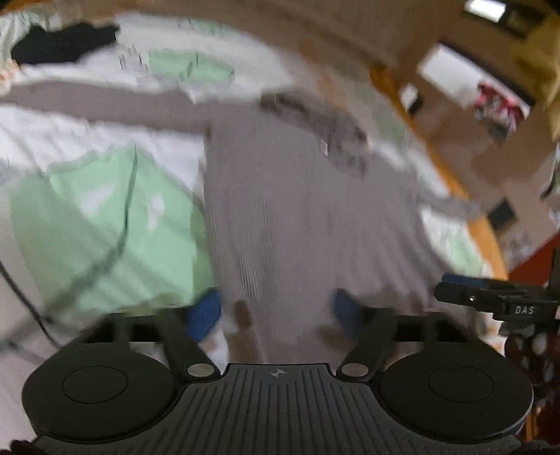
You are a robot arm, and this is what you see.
From the point at column 245, row 171, how far is the point at column 457, row 58? In mm, please.
=> 1731 mm.
Estimate how far the point at column 394, row 159 lies from the point at column 418, row 115 in the physical scene. In mm, please.
=> 638 mm.
Please tell me the depth of the point at column 138, row 288 as seen from the camera. In mm, please.
=> 191 mm.
